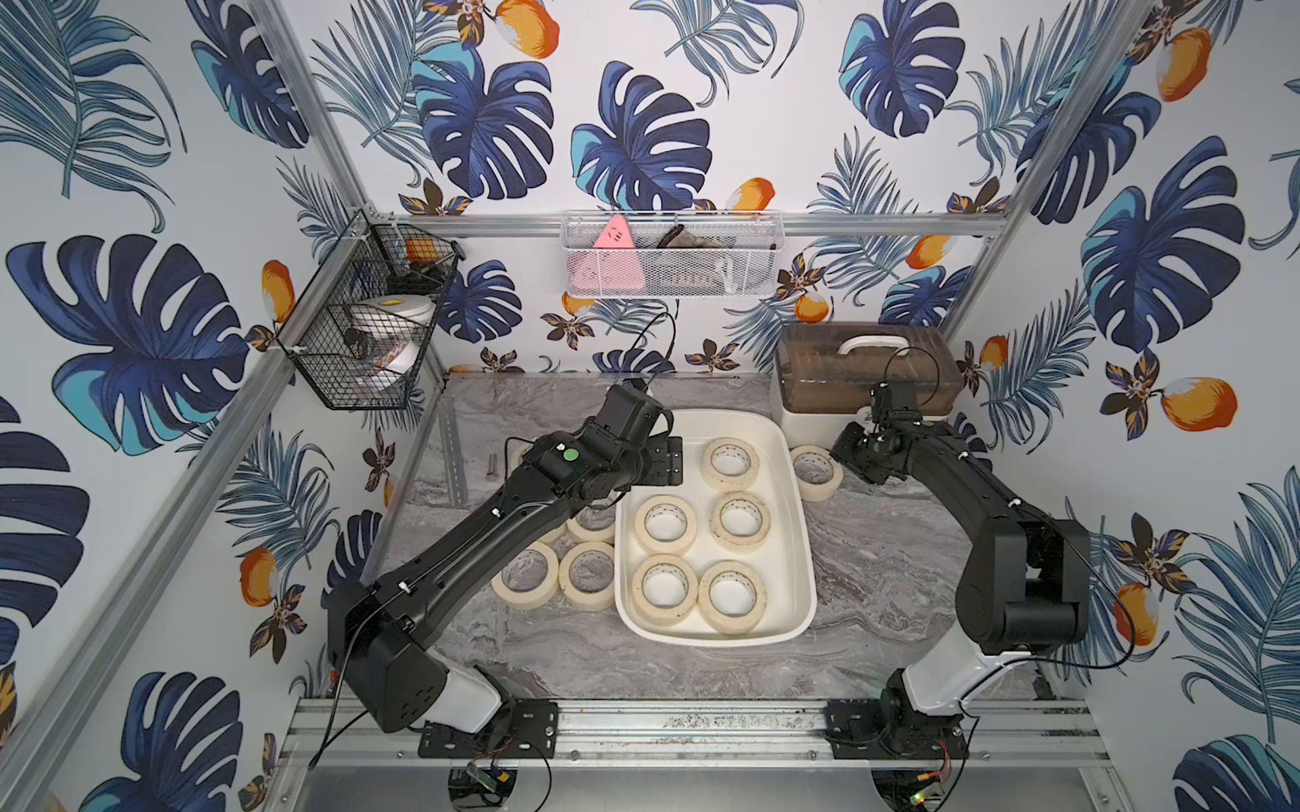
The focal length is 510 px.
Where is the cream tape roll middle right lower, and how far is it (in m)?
(740, 522), 0.975 m
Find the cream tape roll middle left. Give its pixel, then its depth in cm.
(665, 524), 97.3 cm
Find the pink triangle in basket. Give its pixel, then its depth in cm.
(613, 264), 89.9 cm
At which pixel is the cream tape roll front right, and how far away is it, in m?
(722, 623), 0.833 m
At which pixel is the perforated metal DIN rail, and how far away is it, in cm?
(447, 411), 117.7 cm
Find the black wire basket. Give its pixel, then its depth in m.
(361, 325), 0.820 m
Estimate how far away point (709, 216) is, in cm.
95.2
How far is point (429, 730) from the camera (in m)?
0.757
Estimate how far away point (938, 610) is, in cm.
87.6
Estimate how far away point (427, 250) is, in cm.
97.4
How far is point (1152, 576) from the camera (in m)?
0.675
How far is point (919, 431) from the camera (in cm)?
66.7
